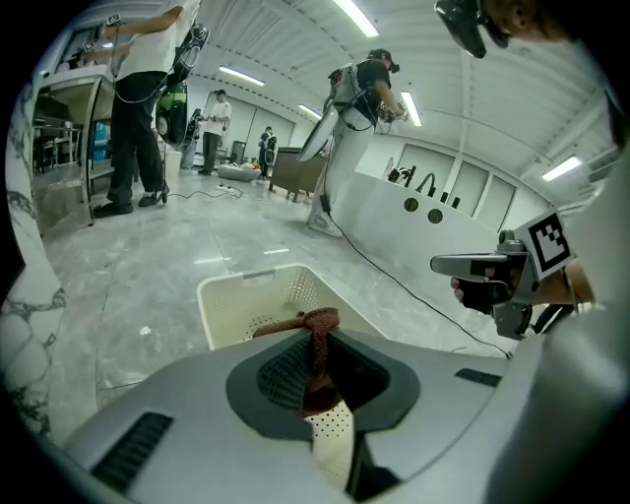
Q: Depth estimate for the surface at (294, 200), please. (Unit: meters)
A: ~2.02 m.
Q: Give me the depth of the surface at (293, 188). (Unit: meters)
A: ~1.99 m.
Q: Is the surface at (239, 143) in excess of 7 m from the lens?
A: No.
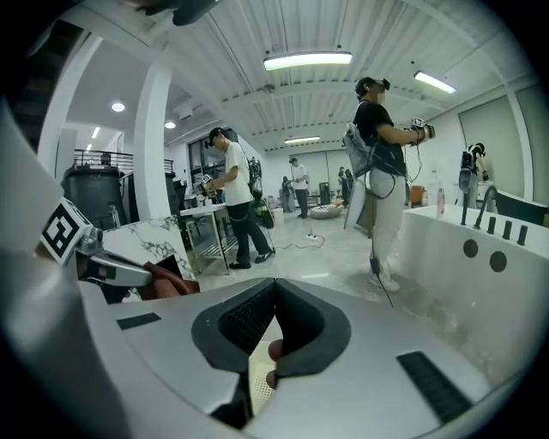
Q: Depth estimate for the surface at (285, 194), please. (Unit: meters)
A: ~5.20 m.
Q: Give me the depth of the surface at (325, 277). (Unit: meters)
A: ~1.12 m.
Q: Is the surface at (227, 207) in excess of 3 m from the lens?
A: No.
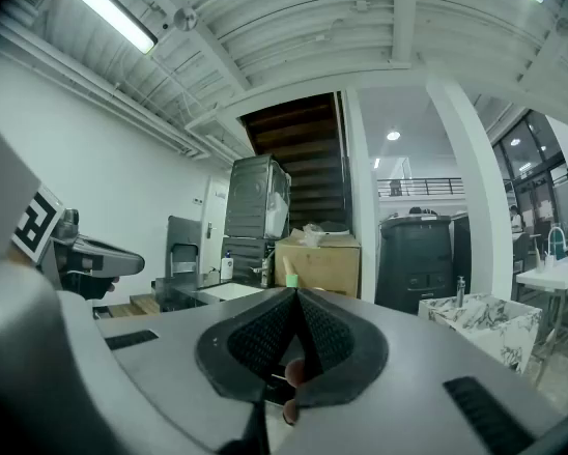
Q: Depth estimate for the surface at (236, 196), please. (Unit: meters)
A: ~1.58 m.
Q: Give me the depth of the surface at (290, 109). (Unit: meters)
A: ~1.69 m.
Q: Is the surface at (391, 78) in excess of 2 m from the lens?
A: No.
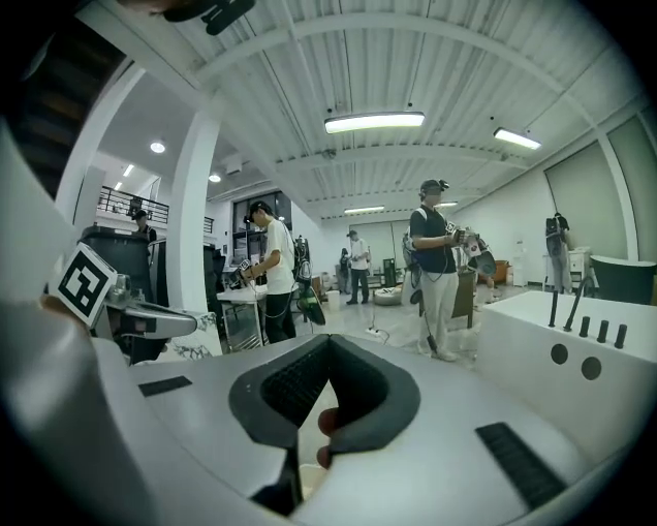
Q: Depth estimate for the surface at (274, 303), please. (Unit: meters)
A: ~1.24 m.
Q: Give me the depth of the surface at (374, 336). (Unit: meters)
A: ~1.95 m.
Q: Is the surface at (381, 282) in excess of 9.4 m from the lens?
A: No.
